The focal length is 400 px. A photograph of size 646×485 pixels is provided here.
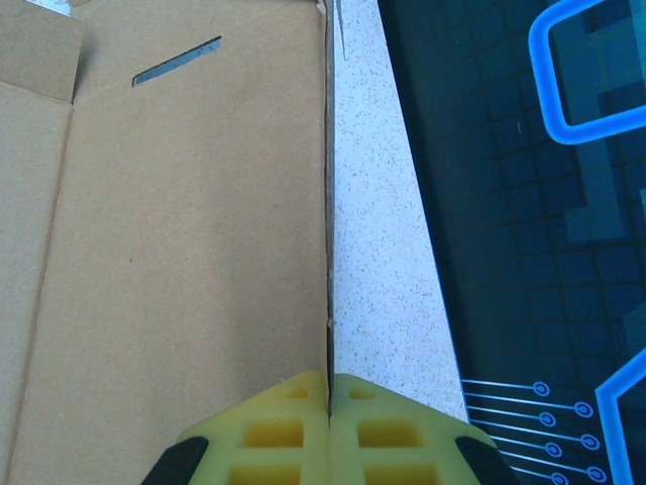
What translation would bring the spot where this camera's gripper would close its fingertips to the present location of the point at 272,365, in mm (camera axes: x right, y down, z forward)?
(-18, 3, 32)

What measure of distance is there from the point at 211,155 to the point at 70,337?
0.113 meters

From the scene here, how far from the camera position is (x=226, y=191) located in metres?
0.152

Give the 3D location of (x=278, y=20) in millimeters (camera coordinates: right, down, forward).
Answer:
(-18, -87, 152)

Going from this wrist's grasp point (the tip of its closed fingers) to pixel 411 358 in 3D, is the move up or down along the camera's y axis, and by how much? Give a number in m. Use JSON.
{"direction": "down", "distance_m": 0.086}

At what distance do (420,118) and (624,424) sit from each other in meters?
0.395

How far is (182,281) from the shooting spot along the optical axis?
6.14 inches

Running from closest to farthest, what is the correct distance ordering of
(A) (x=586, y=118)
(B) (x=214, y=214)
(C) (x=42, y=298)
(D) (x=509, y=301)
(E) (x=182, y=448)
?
(E) (x=182, y=448), (B) (x=214, y=214), (C) (x=42, y=298), (A) (x=586, y=118), (D) (x=509, y=301)

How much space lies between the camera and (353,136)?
405 millimetres

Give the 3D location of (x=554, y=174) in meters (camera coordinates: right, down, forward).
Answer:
(0.233, -0.073, 0.397)

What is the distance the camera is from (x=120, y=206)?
18.6 centimetres

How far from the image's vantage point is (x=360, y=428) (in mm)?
70

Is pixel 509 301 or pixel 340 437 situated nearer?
pixel 340 437

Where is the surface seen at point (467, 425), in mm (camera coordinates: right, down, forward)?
(24, 30, 66)

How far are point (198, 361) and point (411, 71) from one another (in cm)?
44.7

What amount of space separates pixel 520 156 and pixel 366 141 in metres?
0.163

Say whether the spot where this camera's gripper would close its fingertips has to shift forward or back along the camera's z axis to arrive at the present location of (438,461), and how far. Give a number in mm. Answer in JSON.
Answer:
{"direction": "back", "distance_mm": 36}

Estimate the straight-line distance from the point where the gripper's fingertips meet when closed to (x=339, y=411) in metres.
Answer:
0.022

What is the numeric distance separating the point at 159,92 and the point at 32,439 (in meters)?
0.176

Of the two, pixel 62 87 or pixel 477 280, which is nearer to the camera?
pixel 62 87

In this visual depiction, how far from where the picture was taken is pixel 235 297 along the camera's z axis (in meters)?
0.140

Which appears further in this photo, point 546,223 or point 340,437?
point 546,223

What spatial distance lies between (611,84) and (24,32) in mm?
443

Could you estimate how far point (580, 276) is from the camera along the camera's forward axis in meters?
0.398

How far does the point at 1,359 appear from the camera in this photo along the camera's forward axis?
18.8 cm

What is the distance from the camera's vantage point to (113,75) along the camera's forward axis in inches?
8.14

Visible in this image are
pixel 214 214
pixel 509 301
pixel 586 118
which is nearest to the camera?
pixel 214 214
